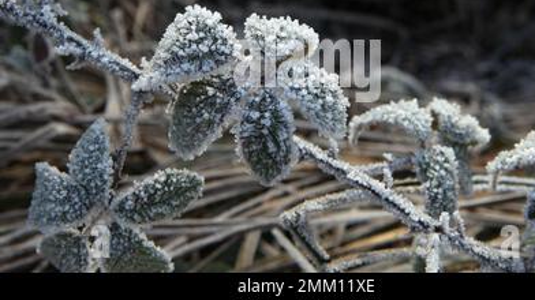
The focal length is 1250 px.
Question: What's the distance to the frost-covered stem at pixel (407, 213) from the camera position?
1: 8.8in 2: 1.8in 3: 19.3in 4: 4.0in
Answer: 3

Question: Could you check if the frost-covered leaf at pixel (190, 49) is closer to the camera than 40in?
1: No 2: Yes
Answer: 2

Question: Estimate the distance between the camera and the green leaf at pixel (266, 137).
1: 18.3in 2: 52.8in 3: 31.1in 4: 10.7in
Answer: 1

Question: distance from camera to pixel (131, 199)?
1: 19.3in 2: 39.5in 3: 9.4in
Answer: 1

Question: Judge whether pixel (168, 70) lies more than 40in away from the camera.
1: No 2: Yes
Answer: 1

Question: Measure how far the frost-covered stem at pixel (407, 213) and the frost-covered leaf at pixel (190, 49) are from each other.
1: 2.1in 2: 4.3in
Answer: 2

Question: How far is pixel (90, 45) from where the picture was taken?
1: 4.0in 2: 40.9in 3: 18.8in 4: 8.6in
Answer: 3

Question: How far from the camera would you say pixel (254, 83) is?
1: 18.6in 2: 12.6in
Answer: 1

